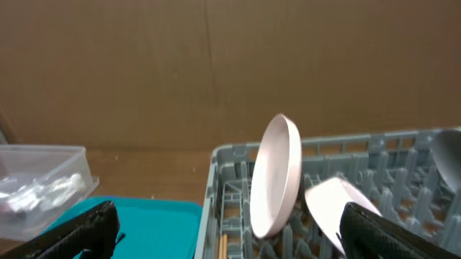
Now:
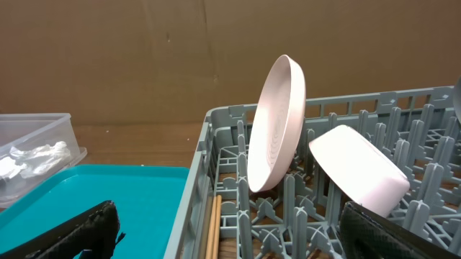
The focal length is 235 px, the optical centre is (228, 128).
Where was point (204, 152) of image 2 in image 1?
[212, 195]
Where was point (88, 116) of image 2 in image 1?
[97, 142]
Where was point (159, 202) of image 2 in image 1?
[170, 238]
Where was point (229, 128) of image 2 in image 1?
[233, 165]
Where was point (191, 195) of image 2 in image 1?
[204, 244]
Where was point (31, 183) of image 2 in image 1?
[49, 215]
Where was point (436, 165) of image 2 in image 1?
[413, 221]
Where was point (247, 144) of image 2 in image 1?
[249, 179]
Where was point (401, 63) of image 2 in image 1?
[391, 102]
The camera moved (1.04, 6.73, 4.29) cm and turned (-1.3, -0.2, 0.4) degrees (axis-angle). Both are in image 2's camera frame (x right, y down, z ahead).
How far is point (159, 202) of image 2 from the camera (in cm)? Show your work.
Match in image 1: (170, 238)
Lens distortion: small
Corrected for the turn = (170, 238) rotated by (1.3, 0.2, -0.4) degrees = (172, 232)
Shift in y = 232 - 202 = 30 px
Pixels from centre = 232 - 128 = 104 px
Depth = (focal length * move down - pixels from centre * move ahead) / shift = (235 * 6.73 - 104 * 4.29) / 30 = (1581.55 - 446.16) / 30 = 1135.39 / 30 = 37.8 cm
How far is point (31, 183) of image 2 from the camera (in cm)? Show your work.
Match in image 1: (49, 215)
Lens distortion: small
Corrected for the turn = (49, 215) rotated by (1.3, 0.2, -0.4) degrees = (52, 210)
Shift in y = 210 - 183 = 27 px
Pixels from centre = 210 - 128 = 82 px
Depth = (focal length * move down - pixels from centre * move ahead) / shift = (235 * 6.73 - 82 * 4.29) / 27 = (1581.55 - 351.78) / 27 = 1229.77 / 27 = 45.5 cm
